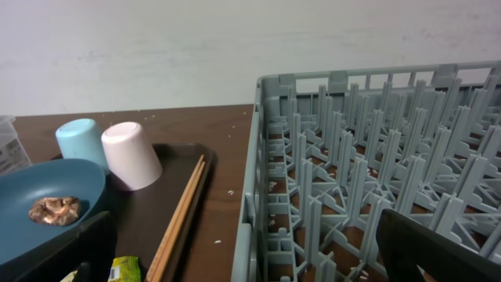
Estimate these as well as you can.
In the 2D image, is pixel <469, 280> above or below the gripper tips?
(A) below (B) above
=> (A) below
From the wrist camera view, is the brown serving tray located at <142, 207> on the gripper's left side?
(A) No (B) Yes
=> (B) Yes
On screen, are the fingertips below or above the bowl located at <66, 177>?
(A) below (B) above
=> (A) below
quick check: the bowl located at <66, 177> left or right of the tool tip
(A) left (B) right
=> (A) left
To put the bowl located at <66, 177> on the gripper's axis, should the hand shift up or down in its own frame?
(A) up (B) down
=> (B) down
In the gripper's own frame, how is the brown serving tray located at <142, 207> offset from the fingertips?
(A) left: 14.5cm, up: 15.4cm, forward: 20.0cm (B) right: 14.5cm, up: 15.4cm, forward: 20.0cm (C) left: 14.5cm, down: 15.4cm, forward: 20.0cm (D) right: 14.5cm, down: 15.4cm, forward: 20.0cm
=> (C) left: 14.5cm, down: 15.4cm, forward: 20.0cm
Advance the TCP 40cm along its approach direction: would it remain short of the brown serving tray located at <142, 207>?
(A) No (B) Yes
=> (A) No
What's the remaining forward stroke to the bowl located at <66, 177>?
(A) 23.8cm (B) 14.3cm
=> (A) 23.8cm
